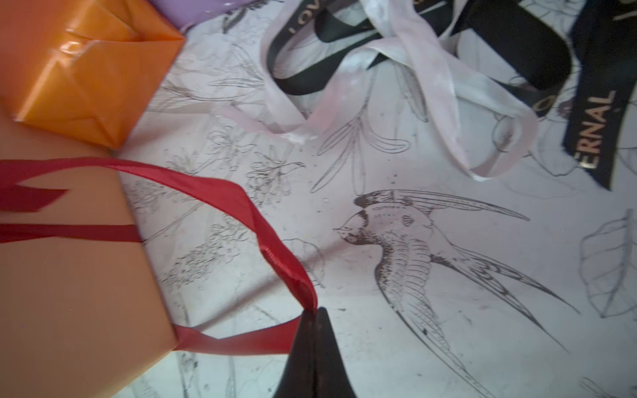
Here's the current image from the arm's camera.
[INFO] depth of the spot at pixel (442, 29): 165 mm
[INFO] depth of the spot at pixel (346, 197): 176 mm
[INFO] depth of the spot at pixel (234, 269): 196 mm
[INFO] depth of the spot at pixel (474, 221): 150 mm
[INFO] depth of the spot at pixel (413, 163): 165 mm
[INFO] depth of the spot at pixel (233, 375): 187 mm
